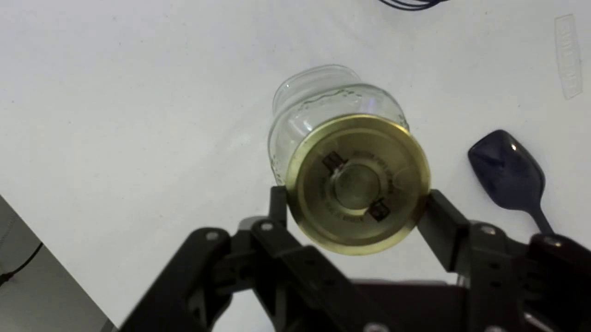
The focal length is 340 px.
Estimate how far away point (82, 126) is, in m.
0.32
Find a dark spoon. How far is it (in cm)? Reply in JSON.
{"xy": [508, 169], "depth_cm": 32.6}
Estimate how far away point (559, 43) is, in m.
0.30
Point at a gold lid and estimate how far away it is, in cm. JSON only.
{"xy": [358, 176], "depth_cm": 14.9}
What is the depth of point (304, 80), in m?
0.31
